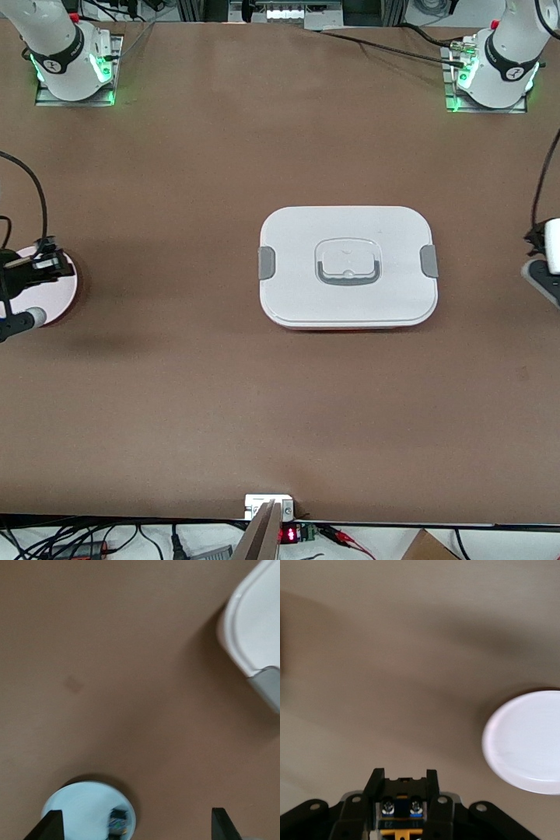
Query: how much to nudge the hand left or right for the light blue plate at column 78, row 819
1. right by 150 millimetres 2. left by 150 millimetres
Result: 2.
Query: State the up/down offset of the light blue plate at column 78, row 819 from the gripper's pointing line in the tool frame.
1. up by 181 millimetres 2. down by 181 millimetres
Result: 2.
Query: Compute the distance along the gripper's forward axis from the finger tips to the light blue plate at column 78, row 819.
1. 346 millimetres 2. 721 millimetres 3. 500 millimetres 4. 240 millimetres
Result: 1.
